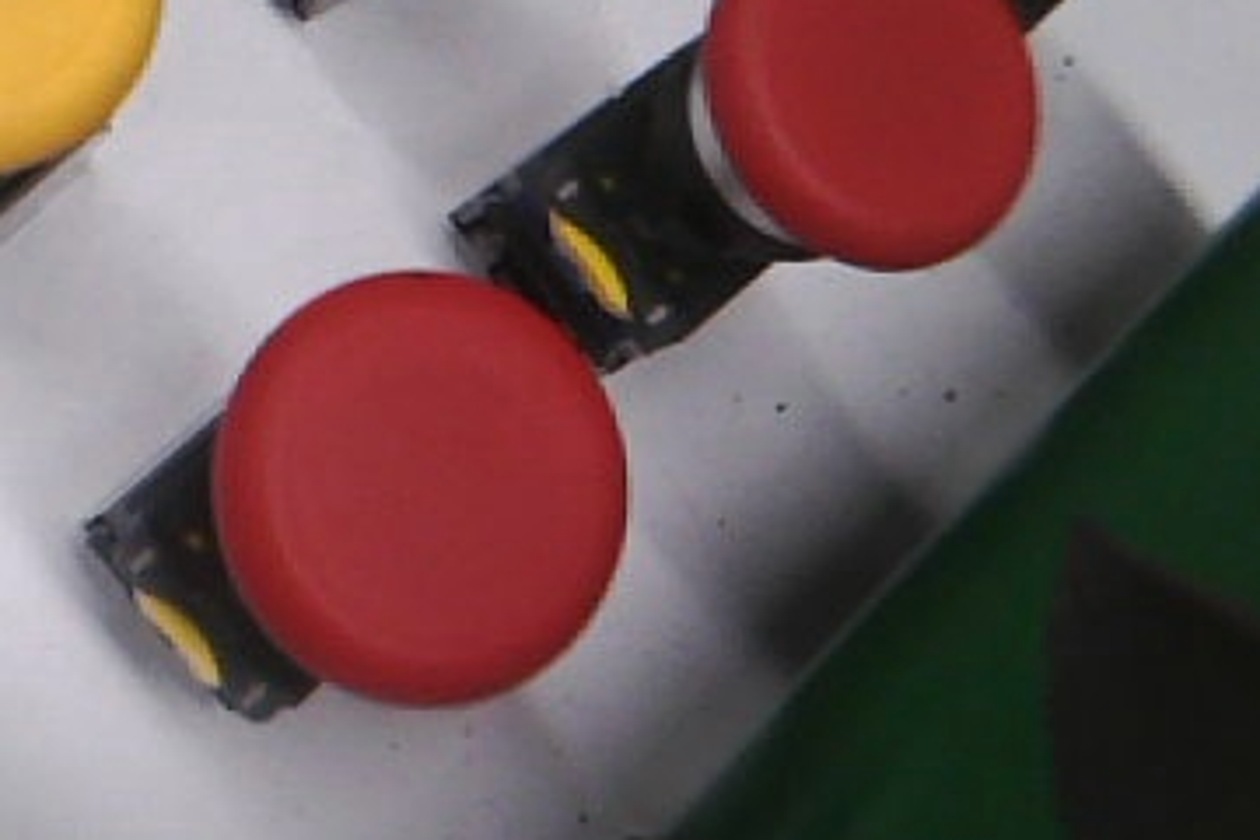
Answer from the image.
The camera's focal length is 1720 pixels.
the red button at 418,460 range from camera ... 15.5 cm.
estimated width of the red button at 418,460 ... 3.8 cm.
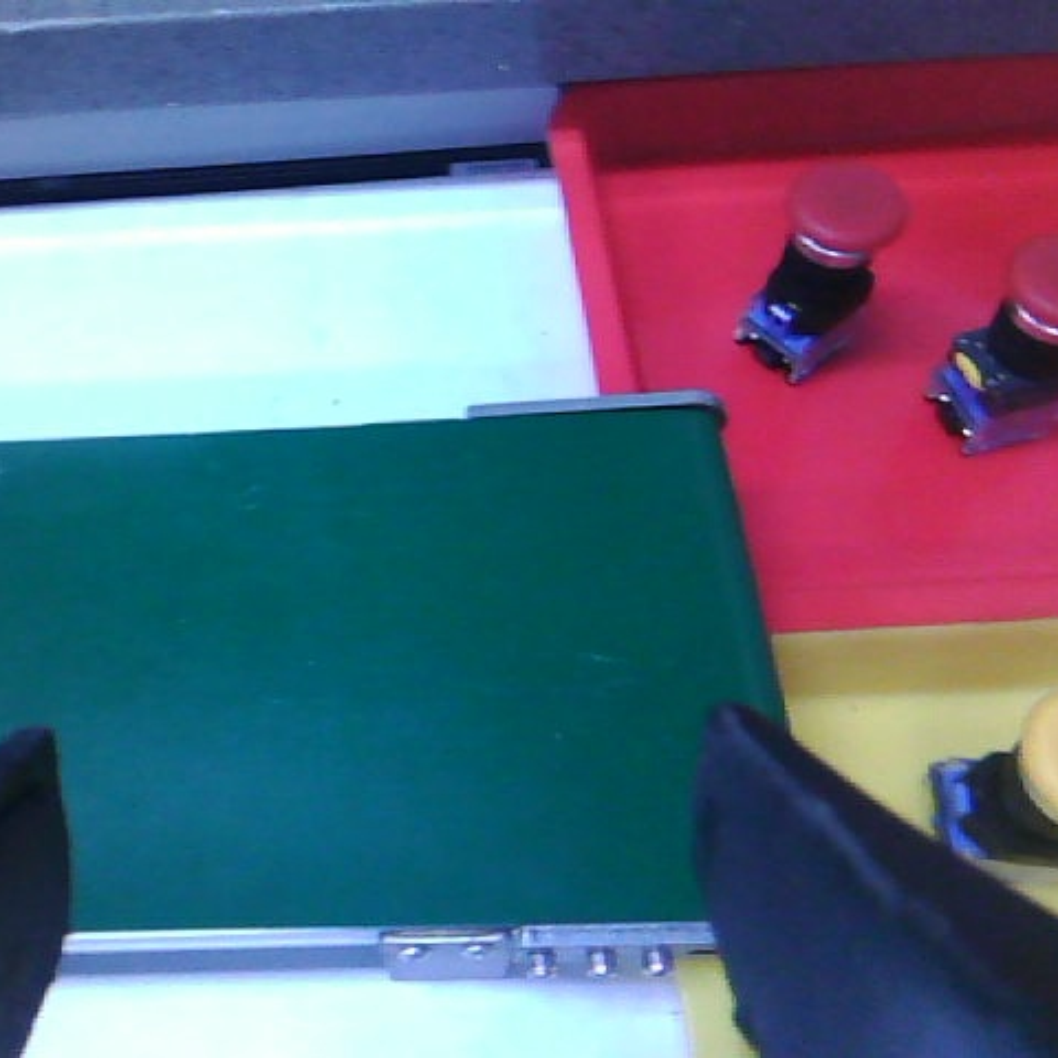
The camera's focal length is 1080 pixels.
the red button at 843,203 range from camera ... 35.3 cm.
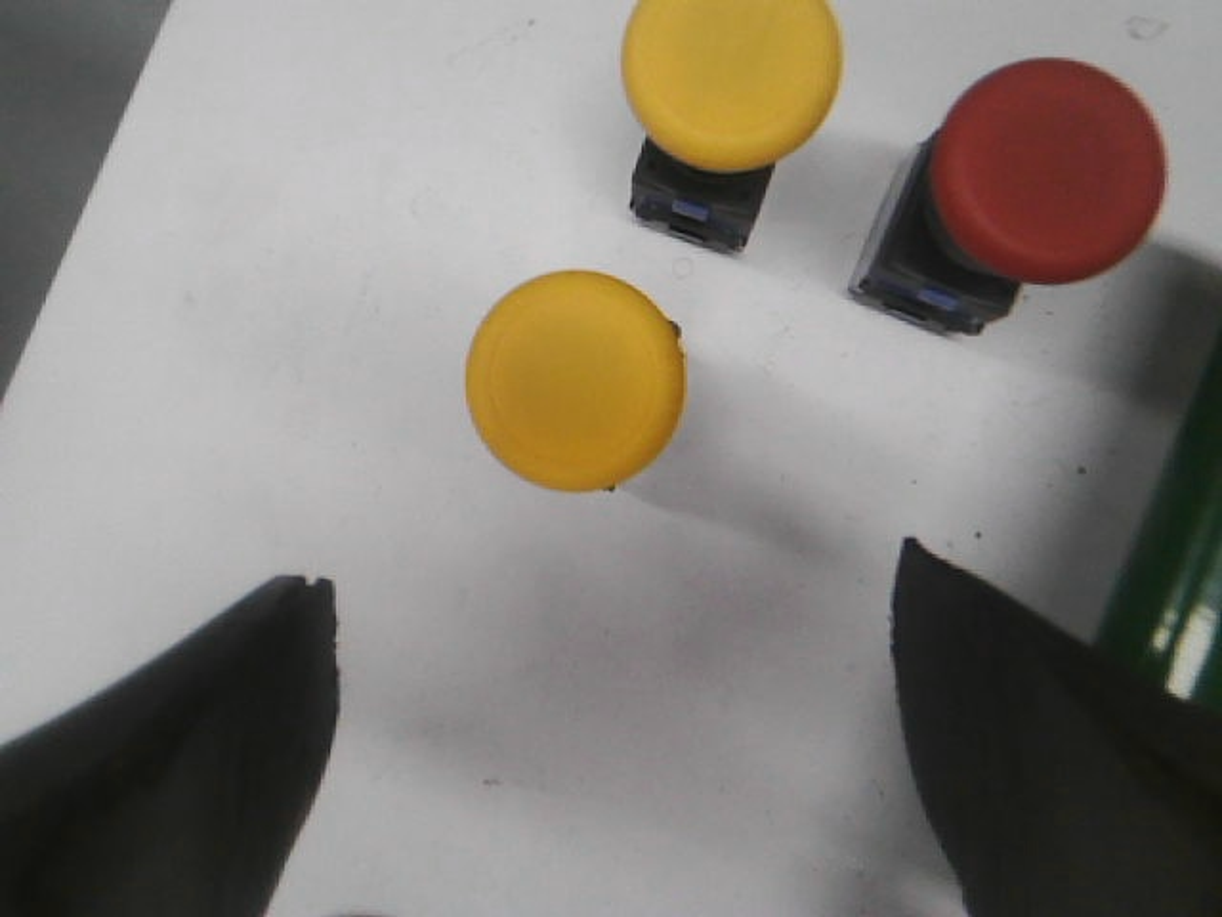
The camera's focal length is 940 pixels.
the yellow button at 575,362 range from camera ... 16.0 cm.
